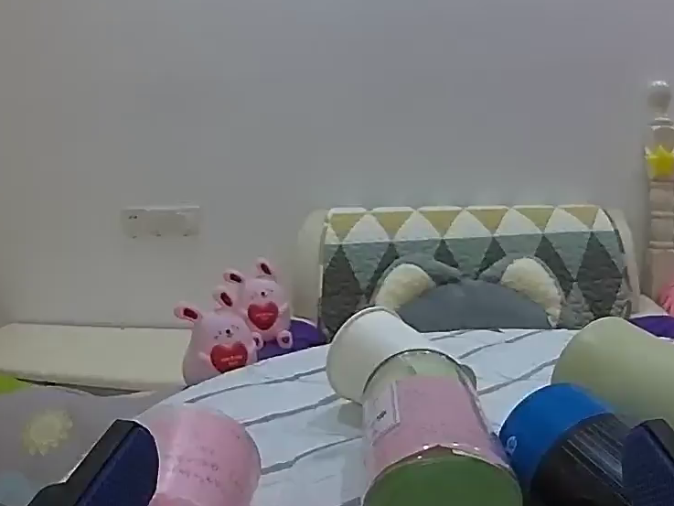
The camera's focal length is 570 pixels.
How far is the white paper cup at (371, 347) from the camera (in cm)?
39.4
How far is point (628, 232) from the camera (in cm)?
118.7
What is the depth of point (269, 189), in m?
1.377
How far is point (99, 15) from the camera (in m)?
1.336
